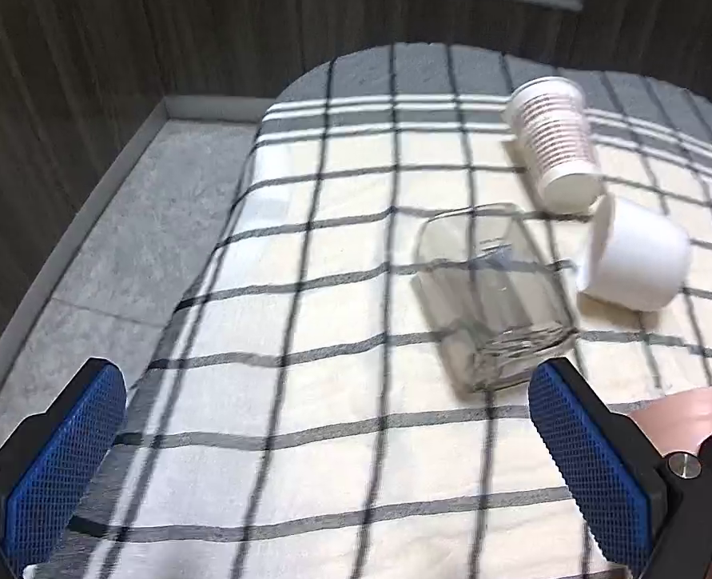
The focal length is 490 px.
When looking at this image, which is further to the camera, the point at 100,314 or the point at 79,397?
the point at 100,314

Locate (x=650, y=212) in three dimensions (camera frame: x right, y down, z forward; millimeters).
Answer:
(187, -42, 268)

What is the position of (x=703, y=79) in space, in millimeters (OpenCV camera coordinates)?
(810, -440, 836)

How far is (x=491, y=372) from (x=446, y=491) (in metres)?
0.07

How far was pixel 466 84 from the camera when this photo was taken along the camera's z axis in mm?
464

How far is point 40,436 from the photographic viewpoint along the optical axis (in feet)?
0.25

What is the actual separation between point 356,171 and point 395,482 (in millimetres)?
239

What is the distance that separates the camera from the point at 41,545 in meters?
0.07

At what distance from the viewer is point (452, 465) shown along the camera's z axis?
0.24 meters

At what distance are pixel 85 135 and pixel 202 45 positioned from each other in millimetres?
364

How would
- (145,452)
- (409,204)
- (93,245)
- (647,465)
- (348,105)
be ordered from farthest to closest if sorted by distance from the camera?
(93,245)
(348,105)
(409,204)
(145,452)
(647,465)

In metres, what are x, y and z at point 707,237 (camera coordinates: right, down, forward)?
(0.305, -0.033, 0.343)

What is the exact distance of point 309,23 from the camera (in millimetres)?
936

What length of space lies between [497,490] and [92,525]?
7.90 inches

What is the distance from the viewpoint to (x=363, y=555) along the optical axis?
0.21 metres

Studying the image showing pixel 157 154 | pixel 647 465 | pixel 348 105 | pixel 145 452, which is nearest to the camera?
pixel 647 465

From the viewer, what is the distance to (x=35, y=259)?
78.6 centimetres

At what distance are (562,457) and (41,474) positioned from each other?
0.339 feet

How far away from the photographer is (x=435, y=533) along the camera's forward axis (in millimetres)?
222

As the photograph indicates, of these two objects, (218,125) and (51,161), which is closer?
(51,161)

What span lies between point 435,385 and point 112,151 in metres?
0.99

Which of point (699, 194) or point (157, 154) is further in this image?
point (157, 154)

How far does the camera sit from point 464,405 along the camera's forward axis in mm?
266
